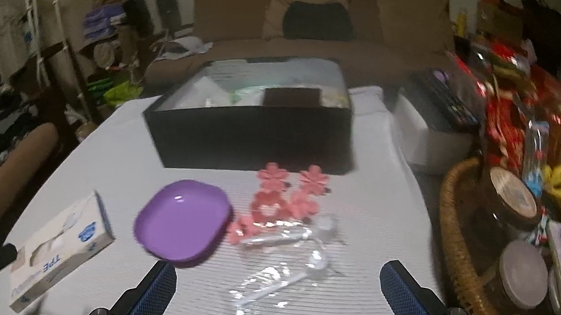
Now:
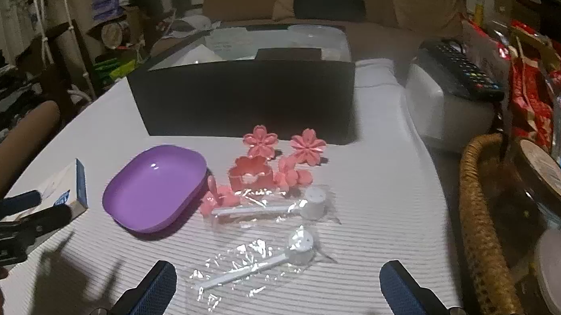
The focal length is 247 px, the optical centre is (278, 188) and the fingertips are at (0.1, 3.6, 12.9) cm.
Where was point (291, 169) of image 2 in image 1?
[303, 202]
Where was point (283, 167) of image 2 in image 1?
[296, 200]
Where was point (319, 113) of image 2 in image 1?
[321, 148]
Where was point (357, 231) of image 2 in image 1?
[360, 250]
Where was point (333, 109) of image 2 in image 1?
[333, 145]
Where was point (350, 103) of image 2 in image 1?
[349, 141]
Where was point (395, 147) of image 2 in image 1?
[386, 174]
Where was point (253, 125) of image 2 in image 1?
[265, 161]
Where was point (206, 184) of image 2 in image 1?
[231, 217]
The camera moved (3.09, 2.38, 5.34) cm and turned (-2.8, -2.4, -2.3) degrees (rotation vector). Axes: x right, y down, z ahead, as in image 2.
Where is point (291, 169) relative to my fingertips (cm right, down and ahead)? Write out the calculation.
In image 1: (303, 202)
Lens distortion: small
With the camera's turn undone = (303, 202) rotated by (2.8, 2.4, 2.3) degrees = (313, 191)
Shift in x = 313 - 291 = 22 px
Pixels from centre = 313 - 278 = 35 px
Depth = (focal length * move right - pixels from centre * move ahead) / shift = (247 * 3.09 - 35 * 5.34) / 22 = (763.23 - 186.9) / 22 = 576.33 / 22 = 26.2 cm
Right of the camera = (x - centre x) * depth / focal length = (291 - 278) * 26.2 / 247 = 1.4 cm
Down from the camera = (y - centre y) * depth / focal length = (169 - 188) * 26.2 / 247 = -2.0 cm
Offset = (right, down, depth) - fingertips = (1.4, -2.0, 26.2) - (0.1, 3.6, 12.9) = (1.3, -5.6, 13.3) cm
If I closed now, would that point be between the fingertips? no
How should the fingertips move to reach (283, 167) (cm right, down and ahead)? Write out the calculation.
In image 1: (296, 200)
Lens distortion: small
With the camera's turn undone = (296, 200) rotated by (2.8, 2.4, 2.3) degrees = (306, 189)
Shift in x = 306 - 283 = 23 px
Pixels from centre = 306 - 278 = 28 px
Depth = (focal length * move right - pixels from centre * move ahead) / shift = (247 * 3.09 - 28 * 5.34) / 23 = (763.23 - 149.52) / 23 = 613.71 / 23 = 26.7 cm
Right of the camera = (x - centre x) * depth / focal length = (283 - 278) * 26.7 / 247 = 0.5 cm
Down from the camera = (y - centre y) * depth / focal length = (167 - 188) * 26.7 / 247 = -2.3 cm
Offset = (right, down, depth) - fingertips = (0.5, -2.3, 26.7) - (0.1, 3.6, 12.9) = (0.4, -5.9, 13.8) cm
If I closed now, would that point be between the fingertips? no
